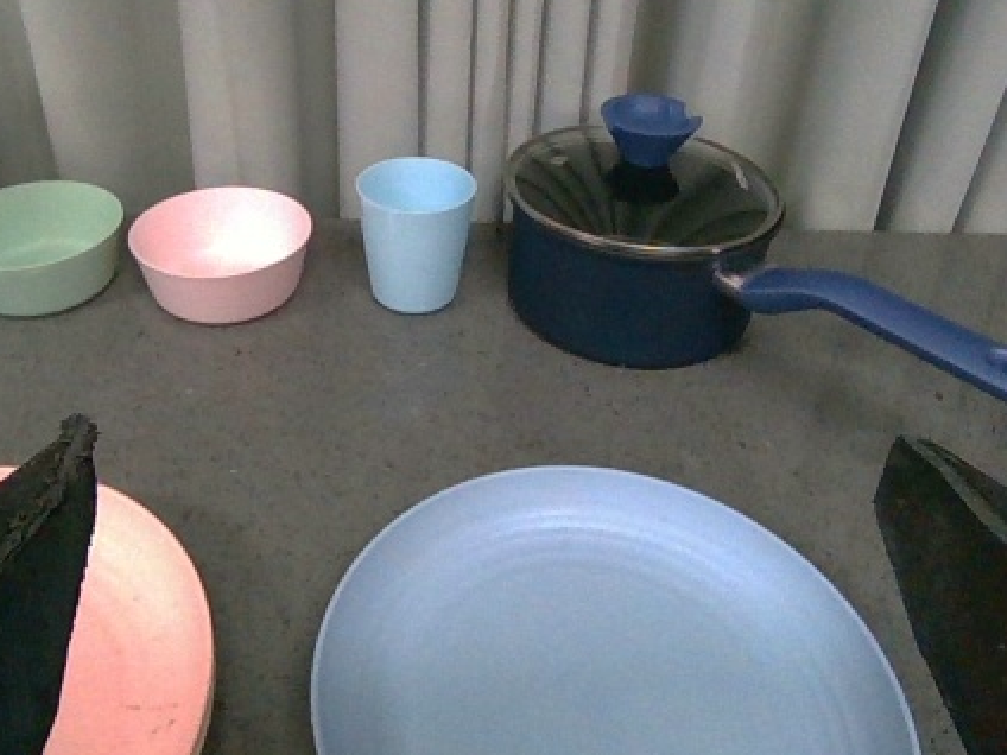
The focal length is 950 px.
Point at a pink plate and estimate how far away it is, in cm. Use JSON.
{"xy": [134, 708], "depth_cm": 35.7}
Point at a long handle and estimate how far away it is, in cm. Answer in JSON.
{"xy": [996, 369], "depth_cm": 42.4}
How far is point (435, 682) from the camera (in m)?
0.379
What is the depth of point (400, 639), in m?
0.391
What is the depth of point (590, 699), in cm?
37.5
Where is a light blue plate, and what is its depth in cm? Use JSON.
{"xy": [568, 637], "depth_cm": 39.9}
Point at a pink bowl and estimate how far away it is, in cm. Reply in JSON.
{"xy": [219, 252], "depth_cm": 66.3}
